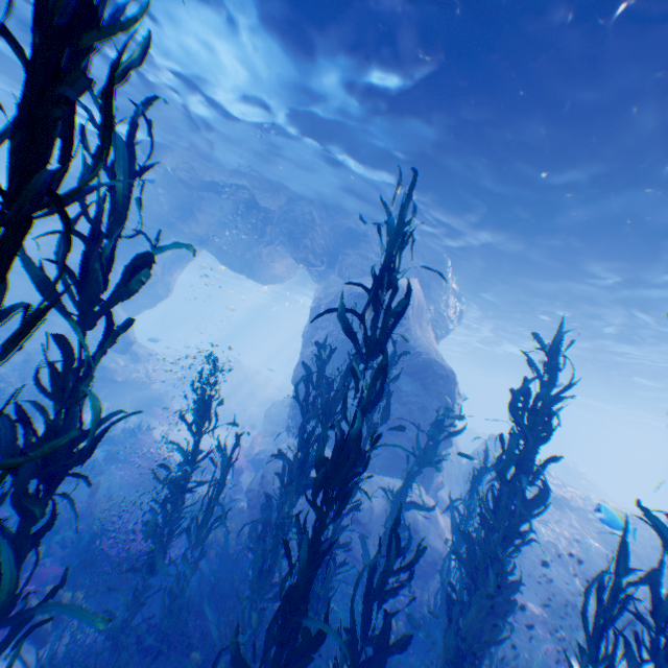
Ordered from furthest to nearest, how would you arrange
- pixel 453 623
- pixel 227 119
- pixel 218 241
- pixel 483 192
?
pixel 218 241 → pixel 227 119 → pixel 483 192 → pixel 453 623

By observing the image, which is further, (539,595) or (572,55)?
(539,595)

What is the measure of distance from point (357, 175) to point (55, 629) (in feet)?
45.8

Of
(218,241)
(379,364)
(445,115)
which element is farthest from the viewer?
(218,241)

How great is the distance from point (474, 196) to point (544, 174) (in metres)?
2.18

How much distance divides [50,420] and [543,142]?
10455 millimetres

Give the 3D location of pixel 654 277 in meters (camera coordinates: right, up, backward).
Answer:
(11.34, 2.01, -11.80)

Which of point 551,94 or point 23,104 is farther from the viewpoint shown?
point 551,94

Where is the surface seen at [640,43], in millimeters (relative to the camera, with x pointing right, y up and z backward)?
(5034, 4777, -5488)

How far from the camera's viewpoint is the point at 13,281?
57.3 ft

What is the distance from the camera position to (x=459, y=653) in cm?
545

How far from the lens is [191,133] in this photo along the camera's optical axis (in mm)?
12789

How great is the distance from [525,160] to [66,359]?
411 inches

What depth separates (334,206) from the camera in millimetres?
14695

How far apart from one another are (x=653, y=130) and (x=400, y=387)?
8.54 metres

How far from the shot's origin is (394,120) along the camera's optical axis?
8.84 metres

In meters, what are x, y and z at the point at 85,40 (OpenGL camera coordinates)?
(-1.24, 1.47, -1.67)

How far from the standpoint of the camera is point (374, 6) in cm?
630

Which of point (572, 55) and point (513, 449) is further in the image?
point (572, 55)

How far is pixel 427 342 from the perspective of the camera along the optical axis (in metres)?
11.3

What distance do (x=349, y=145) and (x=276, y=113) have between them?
7.82 feet

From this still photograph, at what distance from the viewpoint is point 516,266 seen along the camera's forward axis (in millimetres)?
14516

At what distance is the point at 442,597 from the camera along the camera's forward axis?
7.30 metres
